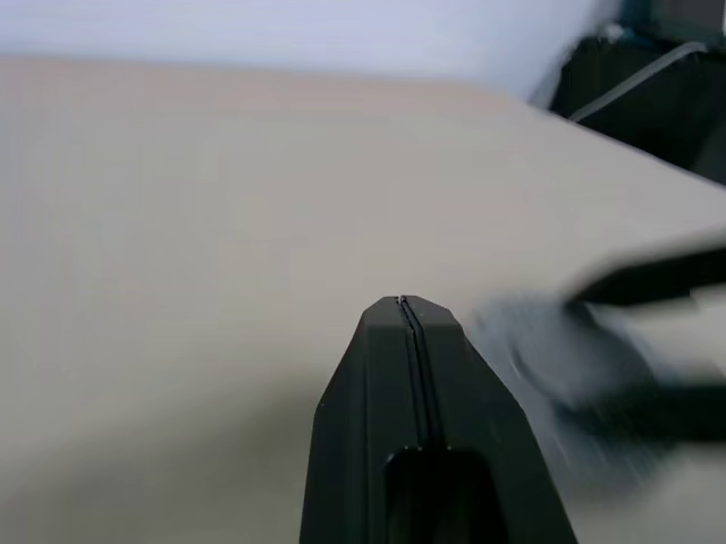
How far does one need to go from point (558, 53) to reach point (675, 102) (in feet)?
0.795

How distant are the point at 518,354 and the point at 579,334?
33 millimetres

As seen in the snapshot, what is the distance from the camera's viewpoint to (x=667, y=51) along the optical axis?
32.66 inches

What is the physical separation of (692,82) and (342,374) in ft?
3.399

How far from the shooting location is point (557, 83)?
94.9cm

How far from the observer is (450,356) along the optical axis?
0.070 m

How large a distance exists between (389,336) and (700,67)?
3.398ft

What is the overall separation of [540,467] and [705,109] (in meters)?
1.026

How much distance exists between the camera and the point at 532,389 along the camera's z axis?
0.525 feet

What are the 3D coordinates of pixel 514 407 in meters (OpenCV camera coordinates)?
(0.022, 0.019, 0.063)

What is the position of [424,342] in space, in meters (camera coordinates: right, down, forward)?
(0.010, 0.011, 0.072)

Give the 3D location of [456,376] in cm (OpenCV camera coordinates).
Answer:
(1.4, 1.5, 6.6)

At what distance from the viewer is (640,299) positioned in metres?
0.181

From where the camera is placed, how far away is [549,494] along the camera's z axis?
5.5 centimetres

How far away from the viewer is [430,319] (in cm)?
8.0

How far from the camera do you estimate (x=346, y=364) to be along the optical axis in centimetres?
7.3

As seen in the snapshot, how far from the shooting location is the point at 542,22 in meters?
0.861
